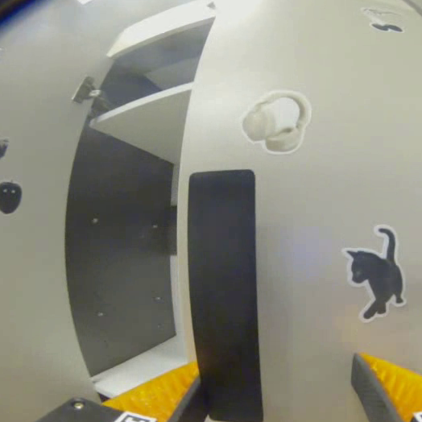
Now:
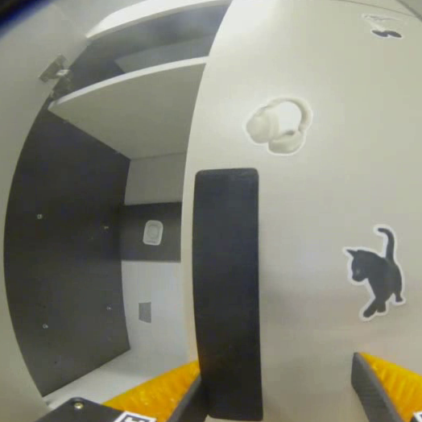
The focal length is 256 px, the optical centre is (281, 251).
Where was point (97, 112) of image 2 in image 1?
[138, 126]
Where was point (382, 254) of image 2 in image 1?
[382, 255]
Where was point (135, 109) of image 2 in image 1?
[172, 120]
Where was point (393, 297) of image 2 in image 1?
[393, 298]
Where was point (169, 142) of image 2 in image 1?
hidden
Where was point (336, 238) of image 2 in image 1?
[335, 239]
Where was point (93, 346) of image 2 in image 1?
[141, 333]
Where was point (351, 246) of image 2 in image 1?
[351, 247]
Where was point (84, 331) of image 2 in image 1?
[133, 319]
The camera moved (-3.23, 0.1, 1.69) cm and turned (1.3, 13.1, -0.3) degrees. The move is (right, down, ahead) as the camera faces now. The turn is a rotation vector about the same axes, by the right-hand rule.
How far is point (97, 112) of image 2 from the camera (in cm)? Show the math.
In image 1: (138, 126)
Lens distortion: too large to triangulate
Depth by eye ~ 23.6 cm
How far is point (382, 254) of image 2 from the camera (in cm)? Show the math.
In image 1: (382, 255)
Lens distortion: too large to triangulate
Depth by eye ~ 13.5 cm
